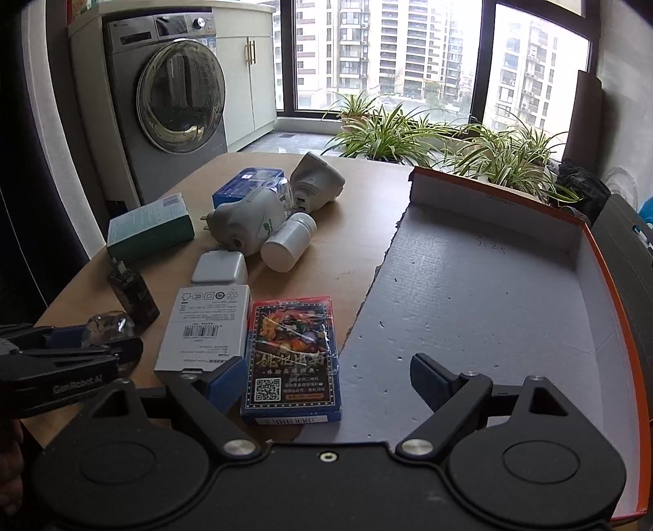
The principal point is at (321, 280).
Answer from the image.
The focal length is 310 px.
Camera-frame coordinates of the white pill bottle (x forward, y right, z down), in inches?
(10.1, -1.3, -1.5)
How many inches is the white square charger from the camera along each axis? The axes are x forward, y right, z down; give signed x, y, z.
(9.2, -3.4, -0.6)
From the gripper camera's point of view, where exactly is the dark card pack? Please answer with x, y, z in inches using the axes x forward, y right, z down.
(6.8, -0.8, 1.6)
